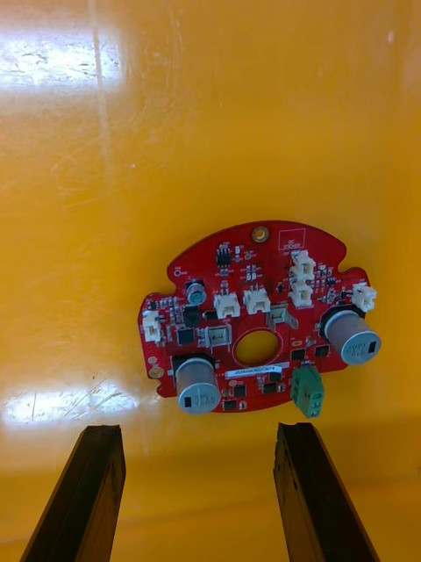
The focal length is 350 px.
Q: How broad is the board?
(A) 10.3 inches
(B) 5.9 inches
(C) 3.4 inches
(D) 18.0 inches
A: (C) 3.4 inches
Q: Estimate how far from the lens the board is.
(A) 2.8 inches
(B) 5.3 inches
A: (B) 5.3 inches
